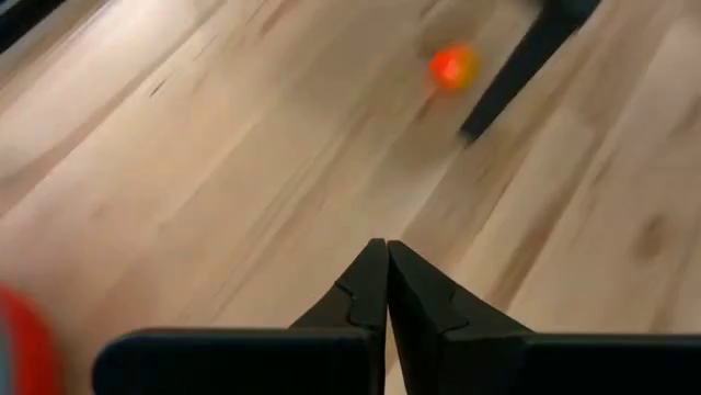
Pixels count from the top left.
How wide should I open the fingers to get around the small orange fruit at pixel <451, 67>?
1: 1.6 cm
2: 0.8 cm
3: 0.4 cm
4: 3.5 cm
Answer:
4
